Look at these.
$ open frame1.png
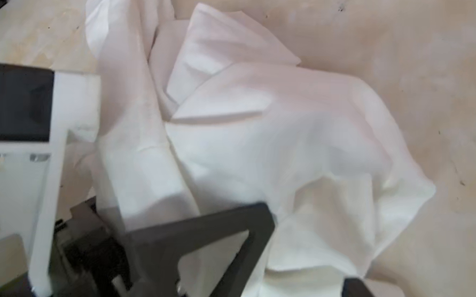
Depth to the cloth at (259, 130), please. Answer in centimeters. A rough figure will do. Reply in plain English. That's 16 cm.
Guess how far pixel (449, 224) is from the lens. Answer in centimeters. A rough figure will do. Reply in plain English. Close to 22 cm.
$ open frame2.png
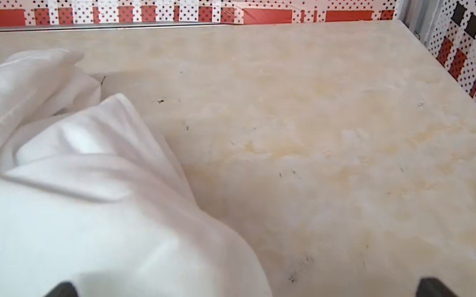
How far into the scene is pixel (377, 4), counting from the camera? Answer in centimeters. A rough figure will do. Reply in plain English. I'd say 47 cm.
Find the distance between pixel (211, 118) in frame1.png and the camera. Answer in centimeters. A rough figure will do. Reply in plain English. Close to 17 cm.
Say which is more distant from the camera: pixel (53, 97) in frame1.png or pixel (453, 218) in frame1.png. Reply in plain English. Pixel (453, 218) in frame1.png.
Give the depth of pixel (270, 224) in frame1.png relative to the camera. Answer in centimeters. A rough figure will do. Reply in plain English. About 17 cm.
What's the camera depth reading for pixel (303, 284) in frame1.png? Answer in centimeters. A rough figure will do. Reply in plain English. Estimated at 19 cm.
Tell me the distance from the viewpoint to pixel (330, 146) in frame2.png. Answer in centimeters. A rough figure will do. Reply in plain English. About 29 cm from the camera.
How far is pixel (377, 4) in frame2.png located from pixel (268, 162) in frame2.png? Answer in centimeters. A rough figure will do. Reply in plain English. approx 32 cm
